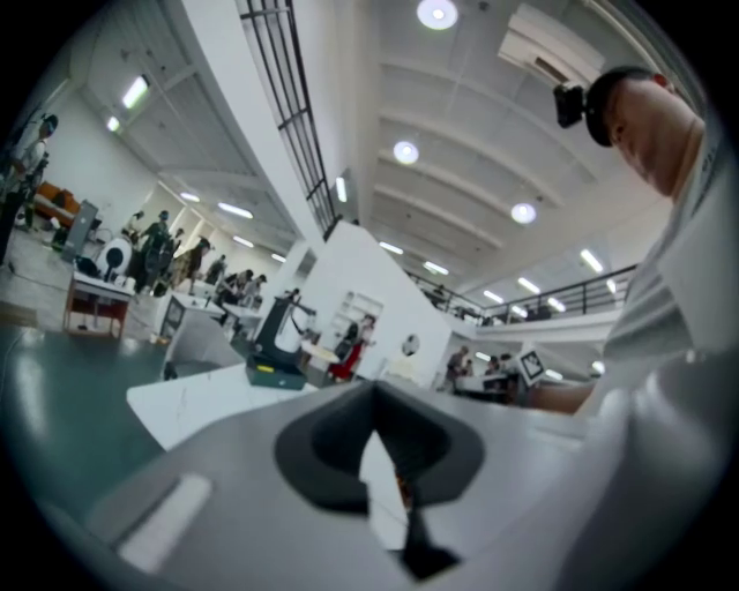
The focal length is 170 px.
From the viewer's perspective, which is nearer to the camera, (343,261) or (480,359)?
(343,261)

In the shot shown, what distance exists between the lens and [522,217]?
305.5 cm

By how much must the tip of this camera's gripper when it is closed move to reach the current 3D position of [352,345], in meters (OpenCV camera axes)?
(-0.329, 0.870, 3.009)

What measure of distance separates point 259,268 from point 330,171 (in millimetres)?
3947

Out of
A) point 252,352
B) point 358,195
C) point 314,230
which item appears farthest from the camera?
point 358,195

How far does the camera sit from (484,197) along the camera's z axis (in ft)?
14.593

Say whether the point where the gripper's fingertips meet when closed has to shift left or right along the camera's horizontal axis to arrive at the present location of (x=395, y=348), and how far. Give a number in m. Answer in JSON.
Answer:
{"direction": "right", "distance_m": 0.578}

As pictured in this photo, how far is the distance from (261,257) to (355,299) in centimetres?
396.8

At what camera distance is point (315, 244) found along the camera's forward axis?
387.4 centimetres

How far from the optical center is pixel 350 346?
3106mm

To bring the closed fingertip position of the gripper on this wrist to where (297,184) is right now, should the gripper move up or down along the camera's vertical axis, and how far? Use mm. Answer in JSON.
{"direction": "up", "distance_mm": 1810}

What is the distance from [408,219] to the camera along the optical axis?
6742mm

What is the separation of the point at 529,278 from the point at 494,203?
3.579m

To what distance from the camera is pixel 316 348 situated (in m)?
2.047

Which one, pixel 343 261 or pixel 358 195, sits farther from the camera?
pixel 358 195

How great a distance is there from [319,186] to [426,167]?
3529 millimetres

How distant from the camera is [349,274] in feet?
13.813

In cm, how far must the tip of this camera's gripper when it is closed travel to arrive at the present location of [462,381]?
26.9

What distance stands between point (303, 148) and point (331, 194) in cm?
399.8

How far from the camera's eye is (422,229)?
22.542ft

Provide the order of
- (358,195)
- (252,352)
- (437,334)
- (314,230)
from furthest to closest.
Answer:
(358,195)
(437,334)
(314,230)
(252,352)

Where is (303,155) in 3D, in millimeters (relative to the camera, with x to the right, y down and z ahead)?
(-1112, -2339, 2311)

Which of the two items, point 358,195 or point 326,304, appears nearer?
point 326,304

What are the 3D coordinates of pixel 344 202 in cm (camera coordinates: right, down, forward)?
(-100.4, -368.1, 631.6)

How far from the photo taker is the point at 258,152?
4.717ft

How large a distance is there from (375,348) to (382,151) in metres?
5.781

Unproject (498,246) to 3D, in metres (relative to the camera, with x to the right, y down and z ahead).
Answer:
(4.916, -1.901, 5.658)
